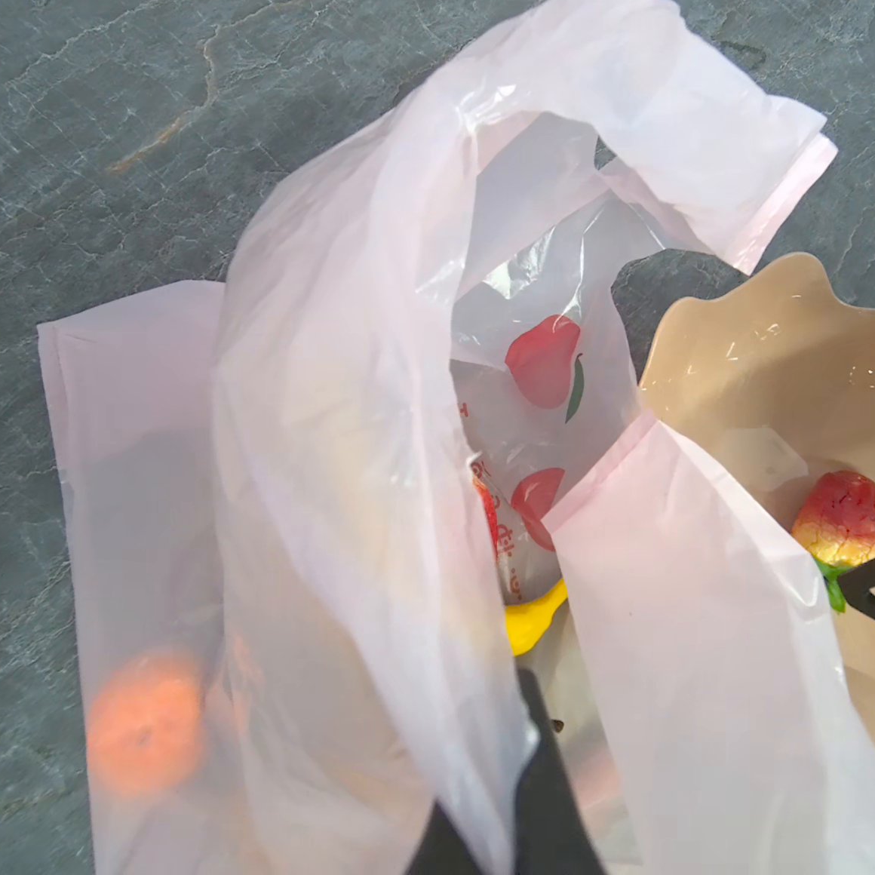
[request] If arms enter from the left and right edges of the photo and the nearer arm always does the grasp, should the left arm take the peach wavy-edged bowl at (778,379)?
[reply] No.
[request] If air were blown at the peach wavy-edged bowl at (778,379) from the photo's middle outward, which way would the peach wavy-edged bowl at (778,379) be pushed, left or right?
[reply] Right.
